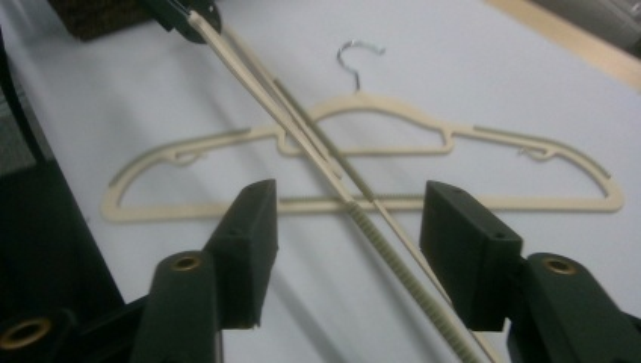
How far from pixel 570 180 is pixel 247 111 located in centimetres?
29.2

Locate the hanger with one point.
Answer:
[359, 188]

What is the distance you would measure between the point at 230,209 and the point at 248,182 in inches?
7.17

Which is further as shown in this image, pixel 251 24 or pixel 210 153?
pixel 251 24

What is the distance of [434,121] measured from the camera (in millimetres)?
307

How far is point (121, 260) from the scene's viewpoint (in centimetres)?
22.8

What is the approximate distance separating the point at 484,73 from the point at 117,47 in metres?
0.39

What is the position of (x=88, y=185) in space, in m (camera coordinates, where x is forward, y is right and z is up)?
(0.257, -0.182, -0.003)

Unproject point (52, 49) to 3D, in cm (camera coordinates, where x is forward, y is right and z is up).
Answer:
(33.5, -27.5, 13.6)

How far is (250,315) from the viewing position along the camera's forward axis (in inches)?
2.93

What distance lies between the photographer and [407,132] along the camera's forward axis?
30.0 cm

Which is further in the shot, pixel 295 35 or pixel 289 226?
pixel 295 35

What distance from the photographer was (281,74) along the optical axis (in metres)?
0.33

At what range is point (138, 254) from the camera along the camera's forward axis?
0.755 ft

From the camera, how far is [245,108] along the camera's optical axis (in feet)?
1.00

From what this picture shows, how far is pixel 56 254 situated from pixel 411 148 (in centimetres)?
28.4

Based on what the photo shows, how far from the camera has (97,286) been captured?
0.716ft

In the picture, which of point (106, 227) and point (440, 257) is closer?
point (440, 257)
